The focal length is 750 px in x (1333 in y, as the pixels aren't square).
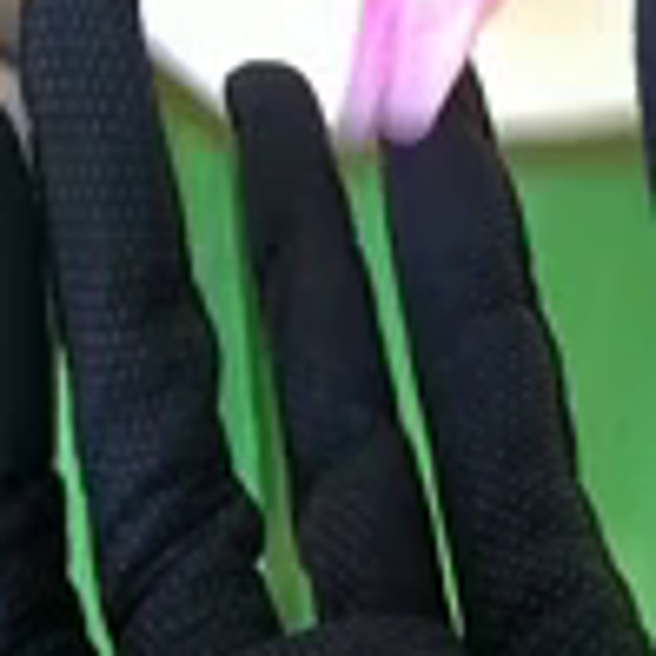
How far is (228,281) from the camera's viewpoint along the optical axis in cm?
82.9

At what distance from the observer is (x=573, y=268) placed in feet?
2.289

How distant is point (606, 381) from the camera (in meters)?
0.682

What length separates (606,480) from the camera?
0.685 metres
